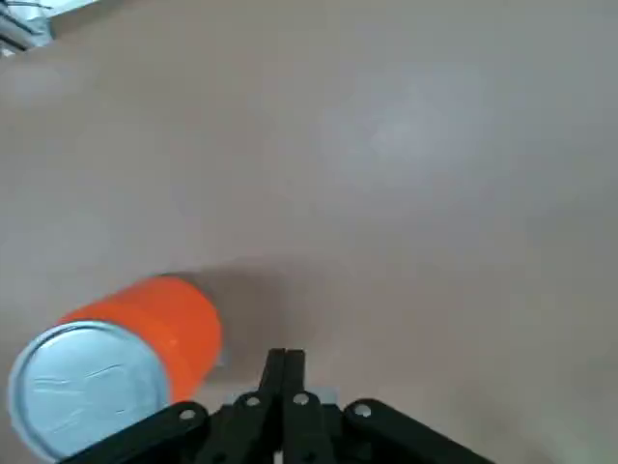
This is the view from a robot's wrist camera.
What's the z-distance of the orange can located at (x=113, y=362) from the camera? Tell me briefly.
The camera is 37.7cm from the orange can located at (x=113, y=362).

